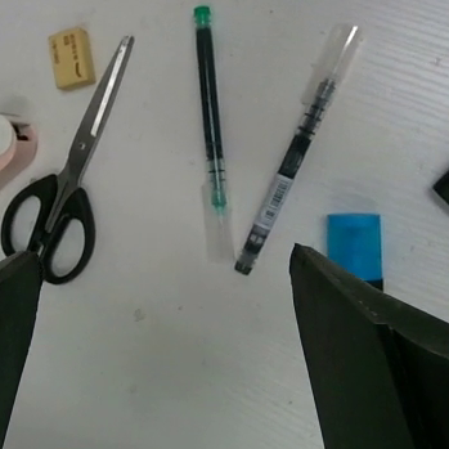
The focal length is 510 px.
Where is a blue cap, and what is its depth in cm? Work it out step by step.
Pixel: (353, 232)
Edge pixels: (328, 247), (380, 247)
Span in pixels = 380 - 328 = 52 px
Real span ≈ 2.5 cm
Distance = focal length · real span / span in pixels = 510 · 2.5 / 52 = 24.5 cm
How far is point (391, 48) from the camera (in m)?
0.255
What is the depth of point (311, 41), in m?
0.268
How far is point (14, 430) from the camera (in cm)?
33.6
